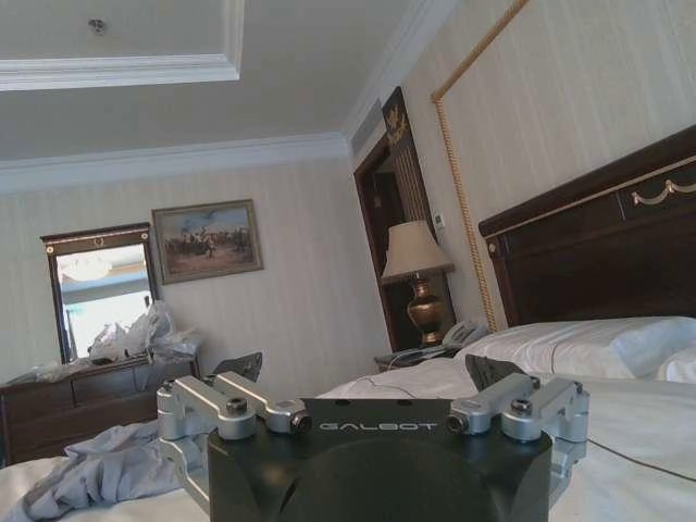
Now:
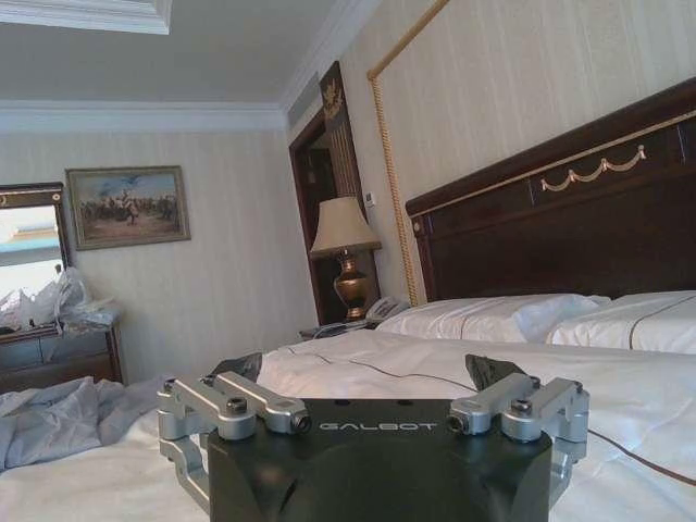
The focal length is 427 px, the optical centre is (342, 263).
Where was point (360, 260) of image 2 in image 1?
[433, 284]
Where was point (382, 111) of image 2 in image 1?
[448, 132]
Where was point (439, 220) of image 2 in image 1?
[517, 240]
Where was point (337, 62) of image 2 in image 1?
[399, 87]
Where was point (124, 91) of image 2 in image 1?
[200, 135]
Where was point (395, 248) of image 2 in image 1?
[469, 270]
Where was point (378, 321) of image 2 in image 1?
[457, 347]
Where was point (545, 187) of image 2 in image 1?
[638, 201]
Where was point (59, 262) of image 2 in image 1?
[147, 294]
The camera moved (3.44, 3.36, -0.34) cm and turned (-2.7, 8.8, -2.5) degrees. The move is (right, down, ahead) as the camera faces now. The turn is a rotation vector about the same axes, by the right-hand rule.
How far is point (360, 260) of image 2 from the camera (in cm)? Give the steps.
Same point in image 1: (433, 284)
Lens distortion: small
Corrected for the turn = (433, 284) rotated by (2.7, -8.8, 2.5) degrees = (365, 266)
Disparity in y = 266 − 260 = 6 px, too small to triangulate
Depth ≈ 271.7 cm
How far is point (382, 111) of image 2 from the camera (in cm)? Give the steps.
Same point in image 1: (448, 132)
Lens distortion: small
Corrected for the turn = (448, 132) rotated by (2.7, -8.8, 2.5) degrees = (387, 117)
Disparity in y = 117 − 111 = 6 px, too small to triangulate
Depth ≈ 239.4 cm
